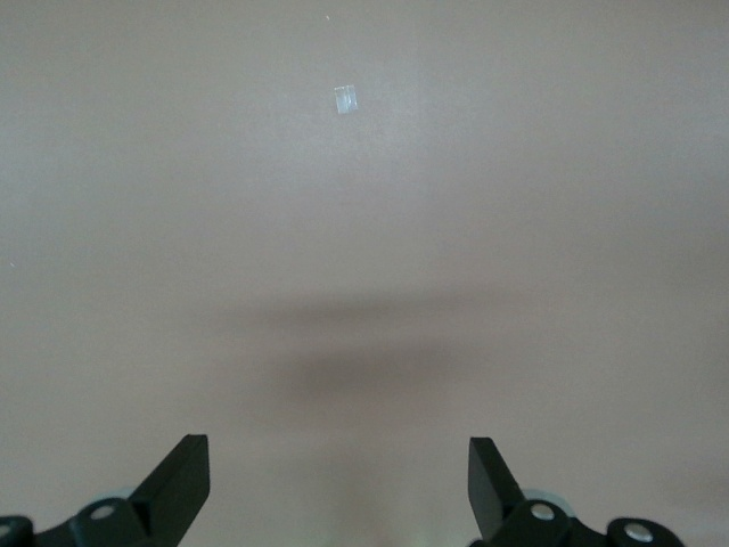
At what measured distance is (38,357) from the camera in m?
0.595

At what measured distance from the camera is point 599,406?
2.009ft

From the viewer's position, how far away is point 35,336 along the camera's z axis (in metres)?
0.589

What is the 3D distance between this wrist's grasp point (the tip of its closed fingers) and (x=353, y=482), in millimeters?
526

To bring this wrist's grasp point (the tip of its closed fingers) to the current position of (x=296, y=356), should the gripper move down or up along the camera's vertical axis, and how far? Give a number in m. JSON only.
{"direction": "down", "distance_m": 0.042}

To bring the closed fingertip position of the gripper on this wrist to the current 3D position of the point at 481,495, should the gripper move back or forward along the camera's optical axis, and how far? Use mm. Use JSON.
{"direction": "back", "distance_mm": 31}

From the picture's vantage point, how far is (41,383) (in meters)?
0.603

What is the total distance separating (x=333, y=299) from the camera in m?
0.579

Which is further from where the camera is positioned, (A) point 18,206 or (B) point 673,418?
(B) point 673,418

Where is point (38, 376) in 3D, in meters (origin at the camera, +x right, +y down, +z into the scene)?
(-0.453, 0.135, 0.600)

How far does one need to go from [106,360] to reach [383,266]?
39.7 cm

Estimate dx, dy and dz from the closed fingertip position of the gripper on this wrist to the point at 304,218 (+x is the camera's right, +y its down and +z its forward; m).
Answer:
(-0.070, -0.138, 0.393)

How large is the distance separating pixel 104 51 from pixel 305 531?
69.4 cm

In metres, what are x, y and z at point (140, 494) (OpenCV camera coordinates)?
(-0.061, 0.058, 0.117)

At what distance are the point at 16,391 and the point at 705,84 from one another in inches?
38.39

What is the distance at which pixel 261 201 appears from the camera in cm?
55.3

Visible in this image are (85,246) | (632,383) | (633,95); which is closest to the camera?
(633,95)

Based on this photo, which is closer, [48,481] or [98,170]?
[98,170]

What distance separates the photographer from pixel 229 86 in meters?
0.525

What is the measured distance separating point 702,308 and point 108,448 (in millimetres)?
841

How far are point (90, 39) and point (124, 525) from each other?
23.52 inches

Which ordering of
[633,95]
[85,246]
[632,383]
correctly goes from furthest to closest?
[632,383], [85,246], [633,95]

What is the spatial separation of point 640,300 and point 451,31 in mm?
419

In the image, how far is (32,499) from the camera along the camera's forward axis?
63.9 cm

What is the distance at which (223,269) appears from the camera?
1.873 feet

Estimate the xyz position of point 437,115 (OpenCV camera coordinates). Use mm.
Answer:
(85, -197, 533)

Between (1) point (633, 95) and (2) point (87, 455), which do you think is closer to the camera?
(1) point (633, 95)
